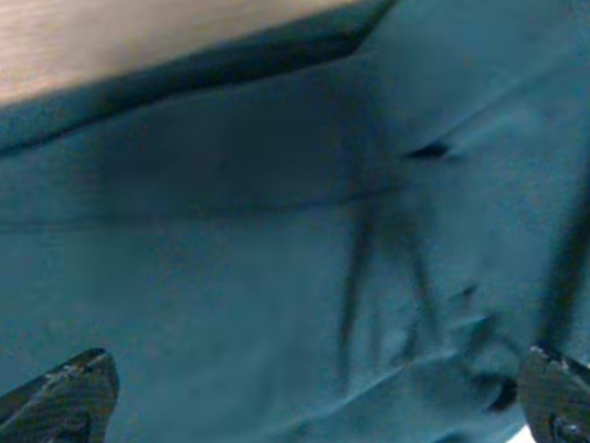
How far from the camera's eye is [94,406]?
0.089m

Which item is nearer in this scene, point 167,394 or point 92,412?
point 92,412

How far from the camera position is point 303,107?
19.4 centimetres

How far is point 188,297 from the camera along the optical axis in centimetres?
19.1

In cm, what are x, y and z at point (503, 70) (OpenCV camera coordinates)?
(10.1, -7.3, 19.9)

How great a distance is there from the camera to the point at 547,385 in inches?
3.24

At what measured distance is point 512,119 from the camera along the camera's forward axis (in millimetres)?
203

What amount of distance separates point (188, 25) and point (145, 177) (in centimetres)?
7.0

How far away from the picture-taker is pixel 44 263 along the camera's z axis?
0.188 meters

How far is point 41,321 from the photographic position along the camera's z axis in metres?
0.188

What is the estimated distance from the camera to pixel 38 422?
0.237 ft

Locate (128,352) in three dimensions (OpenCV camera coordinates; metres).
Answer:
(-0.072, 0.057, 0.188)

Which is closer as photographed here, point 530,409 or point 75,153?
point 530,409

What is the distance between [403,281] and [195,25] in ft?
0.491

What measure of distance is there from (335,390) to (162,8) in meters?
0.188

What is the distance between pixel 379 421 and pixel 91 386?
0.148 m

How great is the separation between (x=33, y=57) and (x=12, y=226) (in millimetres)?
72

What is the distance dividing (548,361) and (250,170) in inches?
5.50

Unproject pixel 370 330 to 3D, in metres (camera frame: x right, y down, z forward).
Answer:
(0.035, 0.050, 0.197)

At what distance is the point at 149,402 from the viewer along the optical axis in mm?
188
